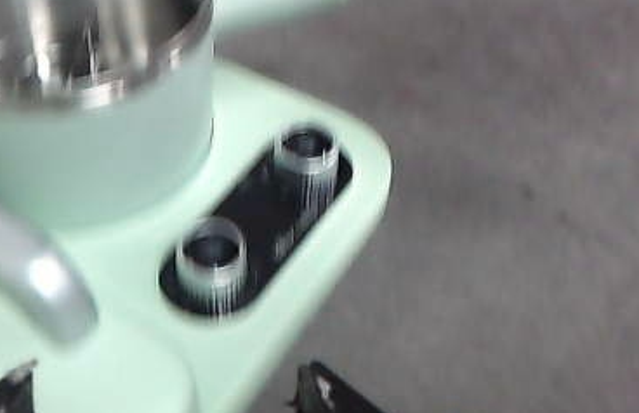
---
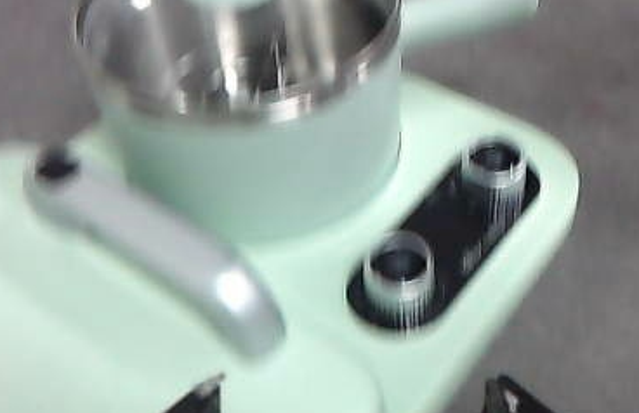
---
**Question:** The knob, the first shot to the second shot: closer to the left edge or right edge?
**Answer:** Right edge

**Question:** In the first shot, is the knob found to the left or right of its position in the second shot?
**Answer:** Left

